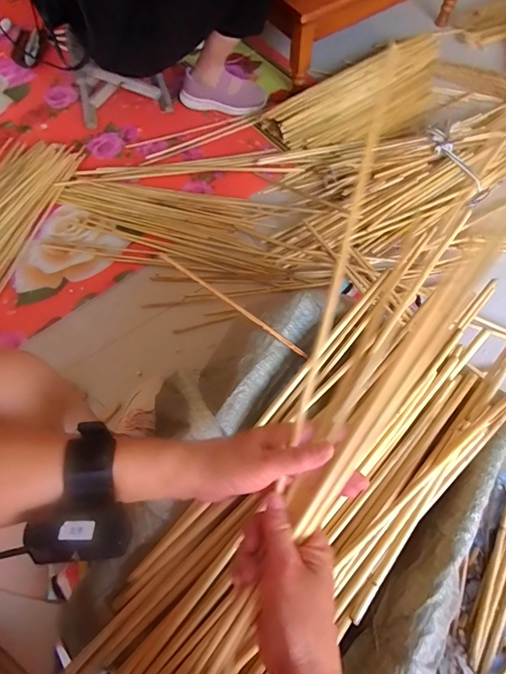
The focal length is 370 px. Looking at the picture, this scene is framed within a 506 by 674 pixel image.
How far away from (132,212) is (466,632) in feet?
3.647

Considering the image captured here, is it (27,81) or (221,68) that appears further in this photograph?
(27,81)

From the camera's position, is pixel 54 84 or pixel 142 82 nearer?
pixel 142 82

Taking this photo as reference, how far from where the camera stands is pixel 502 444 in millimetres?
468

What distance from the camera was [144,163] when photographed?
1.050 metres

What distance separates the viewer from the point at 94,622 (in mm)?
417

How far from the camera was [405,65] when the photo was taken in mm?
1136

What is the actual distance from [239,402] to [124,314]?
49.3cm

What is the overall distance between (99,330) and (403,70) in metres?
1.166

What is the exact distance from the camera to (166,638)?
39.0 cm

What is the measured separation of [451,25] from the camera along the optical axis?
127.4cm

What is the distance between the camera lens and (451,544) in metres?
0.430

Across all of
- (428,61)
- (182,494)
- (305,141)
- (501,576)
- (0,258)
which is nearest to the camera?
(182,494)

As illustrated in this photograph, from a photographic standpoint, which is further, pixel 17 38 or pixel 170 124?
pixel 17 38

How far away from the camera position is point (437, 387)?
1.573ft

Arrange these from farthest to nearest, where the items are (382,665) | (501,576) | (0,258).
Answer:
(0,258) > (501,576) > (382,665)

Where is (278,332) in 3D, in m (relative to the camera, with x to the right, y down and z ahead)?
(0.036, -0.006, 0.535)

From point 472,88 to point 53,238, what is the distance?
4.193 ft

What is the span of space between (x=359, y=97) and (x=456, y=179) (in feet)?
1.199

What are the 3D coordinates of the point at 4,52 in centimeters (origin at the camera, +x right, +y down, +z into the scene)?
(-85.3, -97.8, 128.1)

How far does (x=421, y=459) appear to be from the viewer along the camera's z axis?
461 mm

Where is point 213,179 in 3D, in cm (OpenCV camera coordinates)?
(-11.0, -44.1, 104.2)

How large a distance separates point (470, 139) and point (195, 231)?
73.3cm
